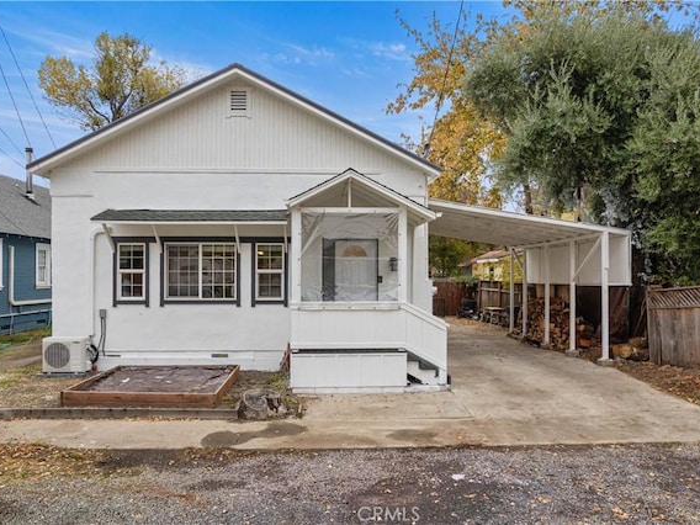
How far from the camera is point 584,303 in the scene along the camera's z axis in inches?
510

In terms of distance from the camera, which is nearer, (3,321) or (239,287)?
(239,287)

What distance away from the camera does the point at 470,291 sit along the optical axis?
22859 millimetres

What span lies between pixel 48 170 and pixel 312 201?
5.37 m

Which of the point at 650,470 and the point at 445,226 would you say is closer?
the point at 650,470

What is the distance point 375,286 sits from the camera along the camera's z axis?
8250 millimetres

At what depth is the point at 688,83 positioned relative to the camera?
996 centimetres

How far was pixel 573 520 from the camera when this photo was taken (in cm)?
383

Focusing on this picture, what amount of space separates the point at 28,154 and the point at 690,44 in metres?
20.2

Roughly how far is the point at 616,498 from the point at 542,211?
606 inches

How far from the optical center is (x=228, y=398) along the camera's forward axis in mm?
7259

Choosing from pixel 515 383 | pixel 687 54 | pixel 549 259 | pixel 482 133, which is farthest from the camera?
pixel 482 133

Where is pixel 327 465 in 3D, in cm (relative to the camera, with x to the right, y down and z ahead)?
(-23, 207, 490)

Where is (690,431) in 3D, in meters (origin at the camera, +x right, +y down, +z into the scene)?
(4.18, 2.08, 6.02)

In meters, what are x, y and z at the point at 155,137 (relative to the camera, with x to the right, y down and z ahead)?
(-3.84, -2.47, 9.39)

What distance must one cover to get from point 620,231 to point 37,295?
17612 mm

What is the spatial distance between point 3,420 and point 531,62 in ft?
43.1

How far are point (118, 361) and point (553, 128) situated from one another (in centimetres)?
1064

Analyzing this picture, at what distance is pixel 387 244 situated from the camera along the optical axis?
850 cm

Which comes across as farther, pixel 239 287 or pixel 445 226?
pixel 445 226

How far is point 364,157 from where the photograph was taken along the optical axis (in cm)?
970

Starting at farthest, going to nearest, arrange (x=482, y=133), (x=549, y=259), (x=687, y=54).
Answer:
(x=482, y=133)
(x=549, y=259)
(x=687, y=54)

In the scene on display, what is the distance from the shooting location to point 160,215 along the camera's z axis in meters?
8.84
